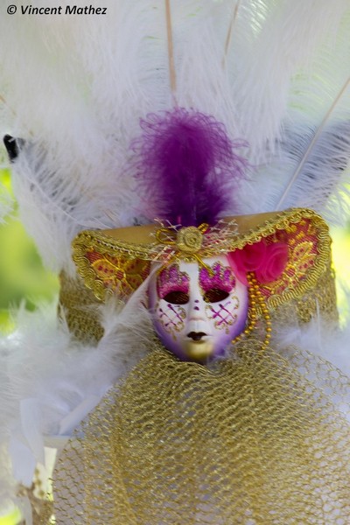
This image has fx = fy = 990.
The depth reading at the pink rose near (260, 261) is 173 centimetres.
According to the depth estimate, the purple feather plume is 167 centimetres from the camera.
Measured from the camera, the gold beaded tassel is 174 centimetres away.
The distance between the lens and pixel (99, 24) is 172 centimetres.
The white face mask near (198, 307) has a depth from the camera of 166 centimetres.
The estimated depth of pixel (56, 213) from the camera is 181 centimetres.
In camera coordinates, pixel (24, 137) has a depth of 179 centimetres.
